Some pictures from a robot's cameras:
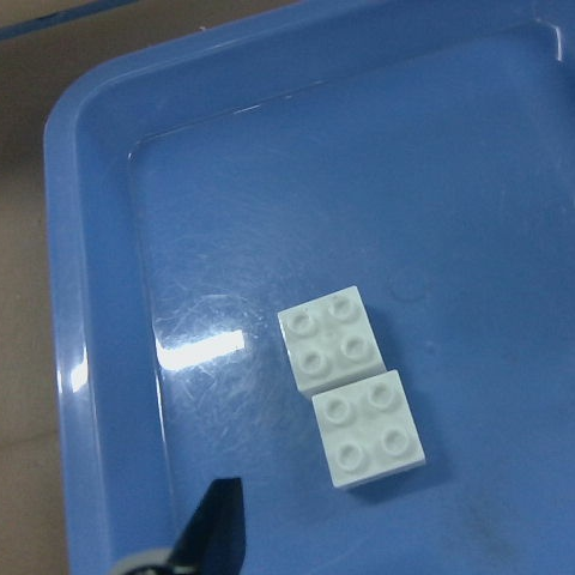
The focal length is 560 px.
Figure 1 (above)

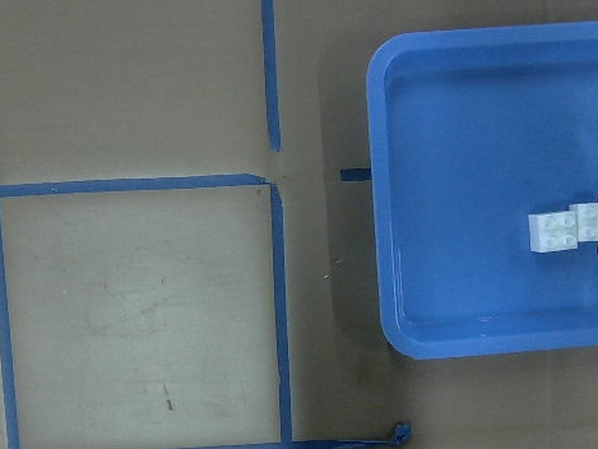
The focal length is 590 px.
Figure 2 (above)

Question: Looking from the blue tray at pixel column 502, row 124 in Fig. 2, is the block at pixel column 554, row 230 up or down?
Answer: down

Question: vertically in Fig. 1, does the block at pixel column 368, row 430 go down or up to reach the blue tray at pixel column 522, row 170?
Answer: up

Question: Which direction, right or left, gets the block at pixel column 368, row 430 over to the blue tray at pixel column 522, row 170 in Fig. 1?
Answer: right

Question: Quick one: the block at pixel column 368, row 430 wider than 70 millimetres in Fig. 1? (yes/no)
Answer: no

